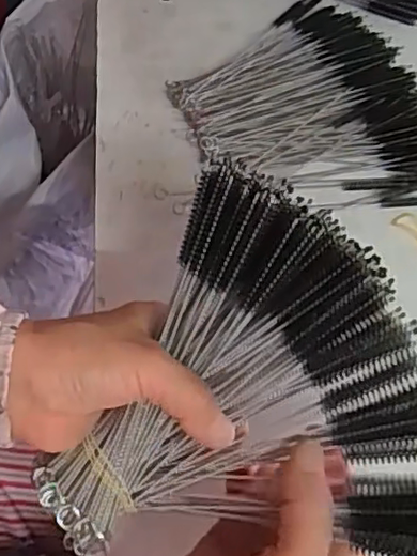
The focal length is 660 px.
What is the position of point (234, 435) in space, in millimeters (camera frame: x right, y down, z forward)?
(11, 73, 337)

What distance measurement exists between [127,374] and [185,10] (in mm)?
421

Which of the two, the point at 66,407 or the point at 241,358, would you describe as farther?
the point at 241,358

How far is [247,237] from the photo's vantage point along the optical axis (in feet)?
1.053

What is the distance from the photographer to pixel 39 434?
30.9 centimetres

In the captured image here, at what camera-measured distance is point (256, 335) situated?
33.6 cm

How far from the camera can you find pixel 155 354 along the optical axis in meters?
0.312

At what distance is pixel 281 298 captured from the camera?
33.3 cm

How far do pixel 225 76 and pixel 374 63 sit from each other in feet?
0.422

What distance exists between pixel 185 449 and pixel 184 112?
0.933 feet

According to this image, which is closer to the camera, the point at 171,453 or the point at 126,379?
the point at 126,379

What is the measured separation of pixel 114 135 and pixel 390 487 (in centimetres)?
32.6

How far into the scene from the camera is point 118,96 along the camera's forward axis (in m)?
0.533

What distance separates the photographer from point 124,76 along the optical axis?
1.790 feet

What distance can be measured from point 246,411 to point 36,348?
0.109 metres

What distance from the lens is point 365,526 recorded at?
12.38 inches

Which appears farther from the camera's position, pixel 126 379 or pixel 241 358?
pixel 241 358

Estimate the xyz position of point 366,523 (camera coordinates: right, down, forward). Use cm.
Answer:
(6.7, 10.3, 31.5)

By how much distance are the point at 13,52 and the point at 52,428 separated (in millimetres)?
653

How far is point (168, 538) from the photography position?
1.297ft

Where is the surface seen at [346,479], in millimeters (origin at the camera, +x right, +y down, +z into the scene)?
(61, 88, 324)
